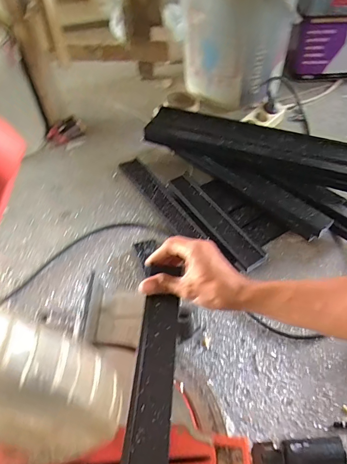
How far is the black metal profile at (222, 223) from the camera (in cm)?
71.2
